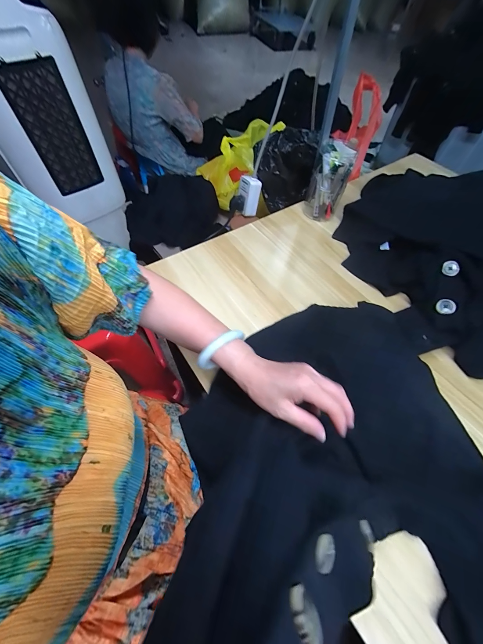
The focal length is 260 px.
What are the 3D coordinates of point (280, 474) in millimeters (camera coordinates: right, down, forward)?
(43, 166, 278)

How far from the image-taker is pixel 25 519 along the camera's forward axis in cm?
16.4

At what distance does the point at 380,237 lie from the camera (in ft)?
1.821

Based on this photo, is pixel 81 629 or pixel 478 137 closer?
pixel 81 629

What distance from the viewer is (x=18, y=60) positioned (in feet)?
2.408

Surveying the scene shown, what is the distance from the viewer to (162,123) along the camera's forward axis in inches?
49.32

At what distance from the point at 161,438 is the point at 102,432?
237 mm

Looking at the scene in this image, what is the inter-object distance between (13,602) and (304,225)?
0.700 metres

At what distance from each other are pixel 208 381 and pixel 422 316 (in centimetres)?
40.1

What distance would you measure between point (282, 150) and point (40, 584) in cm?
76.9

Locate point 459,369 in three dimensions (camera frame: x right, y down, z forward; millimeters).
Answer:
(374, 81, 437)

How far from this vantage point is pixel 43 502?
0.572ft

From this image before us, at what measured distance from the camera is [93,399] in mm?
220

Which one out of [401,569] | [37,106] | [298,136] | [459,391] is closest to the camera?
[401,569]

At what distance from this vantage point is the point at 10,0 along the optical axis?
2.230 feet

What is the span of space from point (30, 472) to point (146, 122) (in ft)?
4.854

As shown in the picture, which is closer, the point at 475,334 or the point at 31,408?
the point at 31,408

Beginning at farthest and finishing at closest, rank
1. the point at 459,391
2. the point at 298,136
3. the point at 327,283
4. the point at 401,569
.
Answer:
the point at 298,136 → the point at 327,283 → the point at 459,391 → the point at 401,569

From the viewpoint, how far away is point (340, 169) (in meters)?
0.558

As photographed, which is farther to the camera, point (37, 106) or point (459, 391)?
point (37, 106)

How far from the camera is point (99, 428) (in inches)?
8.52

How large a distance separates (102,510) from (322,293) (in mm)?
470

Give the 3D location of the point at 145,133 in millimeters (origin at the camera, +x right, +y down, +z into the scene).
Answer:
(-466, -917, 1243)
